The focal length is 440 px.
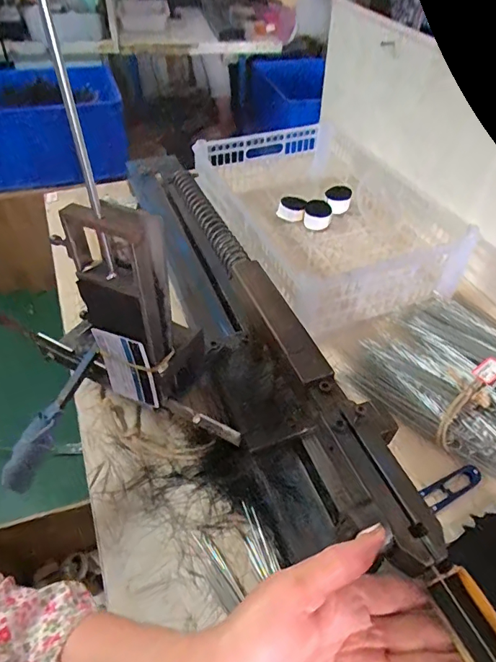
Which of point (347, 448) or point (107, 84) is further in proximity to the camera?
point (107, 84)

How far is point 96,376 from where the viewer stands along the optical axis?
0.47 m

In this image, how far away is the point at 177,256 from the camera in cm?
61.3

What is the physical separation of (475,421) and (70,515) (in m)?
0.70

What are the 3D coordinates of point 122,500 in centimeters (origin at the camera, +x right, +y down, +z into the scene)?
(-12.6, 17.1, 44.1)

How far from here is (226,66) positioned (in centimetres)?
162.8

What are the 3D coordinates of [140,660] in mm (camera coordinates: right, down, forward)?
(-55, 167, 223)

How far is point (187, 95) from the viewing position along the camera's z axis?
2012 mm

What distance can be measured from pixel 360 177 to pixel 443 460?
0.51m

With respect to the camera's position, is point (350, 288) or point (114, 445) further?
point (350, 288)

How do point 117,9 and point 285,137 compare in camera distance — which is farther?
point 117,9

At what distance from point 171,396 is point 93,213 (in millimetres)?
192

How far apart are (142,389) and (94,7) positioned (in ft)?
4.10

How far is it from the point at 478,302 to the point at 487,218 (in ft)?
0.39

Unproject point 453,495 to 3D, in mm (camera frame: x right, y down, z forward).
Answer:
(210, 167, 447)

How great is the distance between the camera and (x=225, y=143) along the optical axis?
2.337 ft

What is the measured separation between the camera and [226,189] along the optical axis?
799mm

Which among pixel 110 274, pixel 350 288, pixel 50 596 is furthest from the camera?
pixel 350 288

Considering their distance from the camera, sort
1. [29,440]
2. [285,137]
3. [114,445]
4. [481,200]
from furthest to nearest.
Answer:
[285,137]
[481,200]
[114,445]
[29,440]

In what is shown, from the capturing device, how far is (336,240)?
730mm

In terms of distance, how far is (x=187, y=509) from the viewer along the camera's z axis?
17.10 inches

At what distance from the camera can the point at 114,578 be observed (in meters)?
0.39

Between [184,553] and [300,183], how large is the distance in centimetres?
68.3
